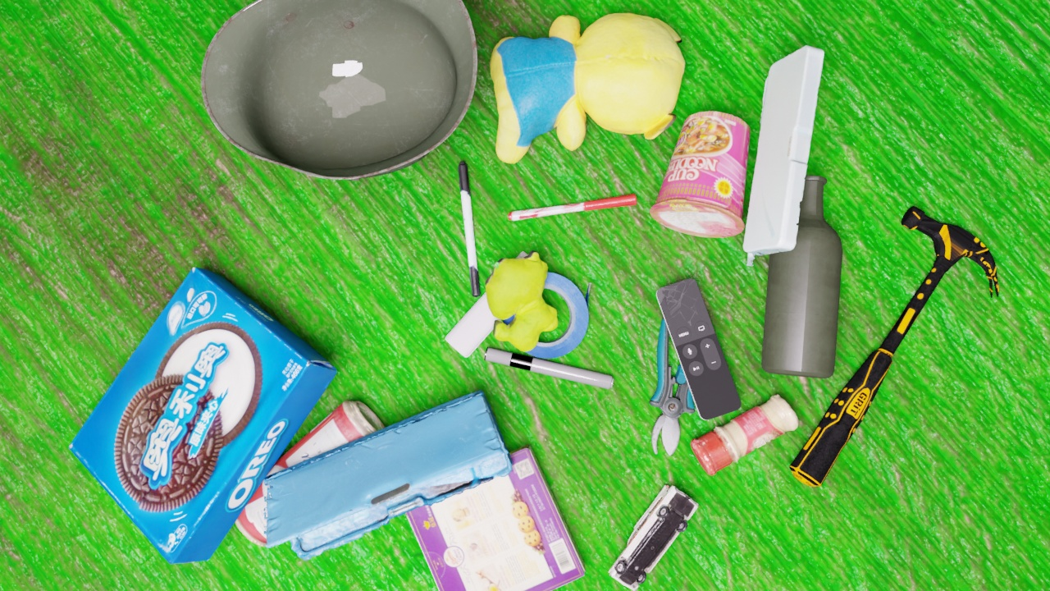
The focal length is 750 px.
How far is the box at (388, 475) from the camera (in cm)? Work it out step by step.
Edge pixels: (266, 527), (498, 429)
Actual span: about 23.9 cm
Span in the image = sqrt((498 - 266)^2 + (527 - 429)^2) = 252 px
Depth = focal length * actual span / span in the image = 750 * 23.9 / 252 = 71.1 cm
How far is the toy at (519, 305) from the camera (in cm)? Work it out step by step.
Edge pixels: (509, 258), (528, 351)
Actual span: about 9.9 cm
Span in the image = sqrt((528 - 509)^2 + (351 - 258)^2) = 95 px
Depth = focal length * actual span / span in the image = 750 * 9.9 / 95 = 78.2 cm
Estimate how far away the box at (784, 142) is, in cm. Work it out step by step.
Edge pixels: (798, 50), (767, 254)
Actual span: about 20.8 cm
Span in the image = sqrt((798 - 767)^2 + (254 - 50)^2) = 206 px
Depth = focal length * actual span / span in the image = 750 * 20.8 / 206 = 75.7 cm
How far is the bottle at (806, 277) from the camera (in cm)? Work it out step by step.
Edge pixels: (811, 175), (797, 375)
Actual span: about 20.8 cm
Span in the image = sqrt((811 - 797)^2 + (375 - 175)^2) = 200 px
Depth = focal length * actual span / span in the image = 750 * 20.8 / 200 = 78.0 cm
